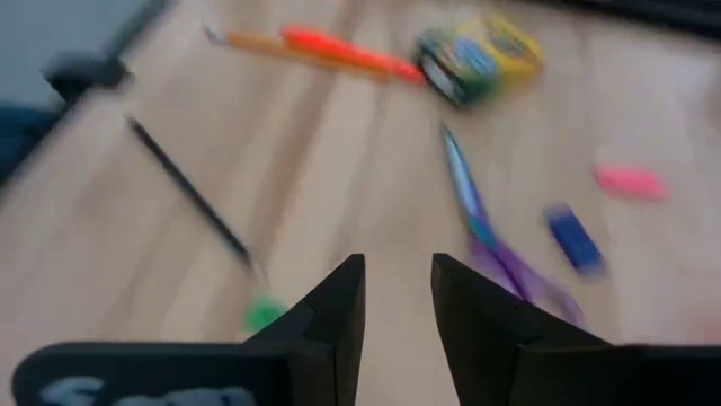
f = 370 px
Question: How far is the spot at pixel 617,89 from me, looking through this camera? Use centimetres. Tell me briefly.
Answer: The estimated depth of the spot at pixel 617,89 from the camera is 35.1 cm.

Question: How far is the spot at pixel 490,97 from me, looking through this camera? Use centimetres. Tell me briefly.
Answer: The estimated depth of the spot at pixel 490,97 from the camera is 32.8 cm.

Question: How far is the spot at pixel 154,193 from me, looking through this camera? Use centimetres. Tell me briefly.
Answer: The estimated depth of the spot at pixel 154,193 from the camera is 24.8 cm.

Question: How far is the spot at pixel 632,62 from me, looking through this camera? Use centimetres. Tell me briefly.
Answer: The estimated depth of the spot at pixel 632,62 from the camera is 37.5 cm.

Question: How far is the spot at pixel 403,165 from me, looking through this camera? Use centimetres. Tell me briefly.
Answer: The estimated depth of the spot at pixel 403,165 from the camera is 28.1 cm.

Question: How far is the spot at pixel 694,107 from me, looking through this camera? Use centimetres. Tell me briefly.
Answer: The estimated depth of the spot at pixel 694,107 from the camera is 34.9 cm.

